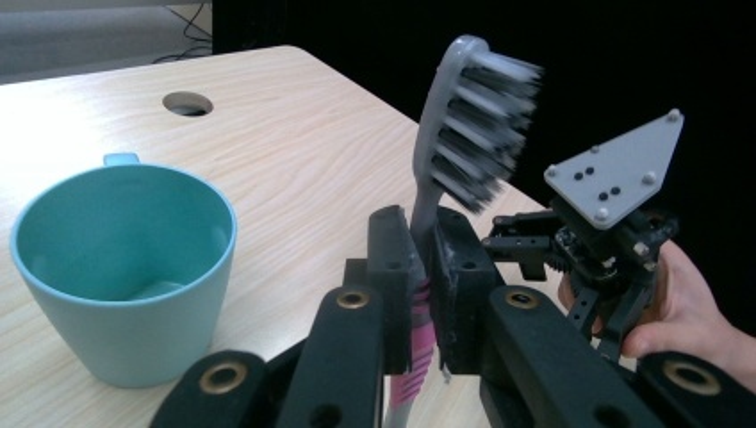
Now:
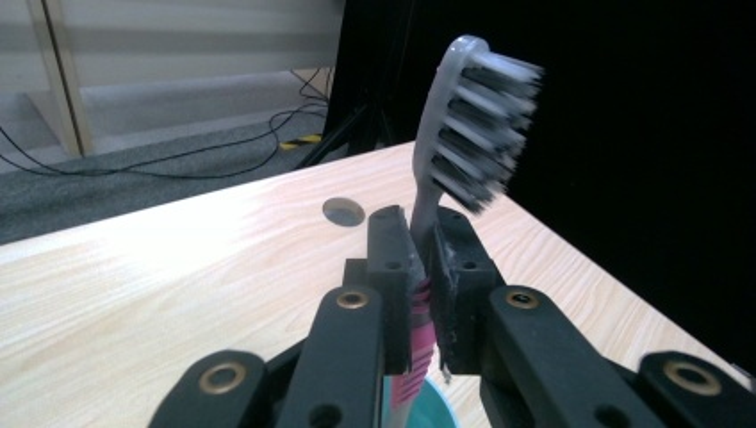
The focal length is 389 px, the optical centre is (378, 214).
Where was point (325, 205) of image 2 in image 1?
[166, 99]
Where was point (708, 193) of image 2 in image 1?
[565, 96]
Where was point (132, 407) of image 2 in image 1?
out of view
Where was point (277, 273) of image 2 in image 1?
[102, 156]
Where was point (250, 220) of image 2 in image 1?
[70, 109]
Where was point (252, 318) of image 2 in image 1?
hidden
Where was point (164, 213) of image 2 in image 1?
out of view
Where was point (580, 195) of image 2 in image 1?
hidden
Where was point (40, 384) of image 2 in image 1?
out of view
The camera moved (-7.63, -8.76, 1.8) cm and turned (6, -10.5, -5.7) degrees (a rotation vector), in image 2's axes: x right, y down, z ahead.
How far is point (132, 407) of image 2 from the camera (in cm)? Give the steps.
In image 1: out of view, so can't triangulate
Depth by eye ≈ 24.5 cm
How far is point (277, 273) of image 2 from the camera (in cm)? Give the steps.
In image 1: (102, 156)
Lens distortion: small
Without the rotation = (102, 156) rotated by (-6, 10.5, 5.7) degrees = (204, 180)
Shift in y = 180 - 273 = -93 px
Pixels from centre = 180 - 214 = -34 px
Depth = (focal length · move down - pixels from centre · move ahead) / shift = (389 · (-8.76) - (-34) · 1.8) / (-93) = (-3407.64 - (-61.2)) / (-93) = -3346.44 / (-93) = 36.0 cm
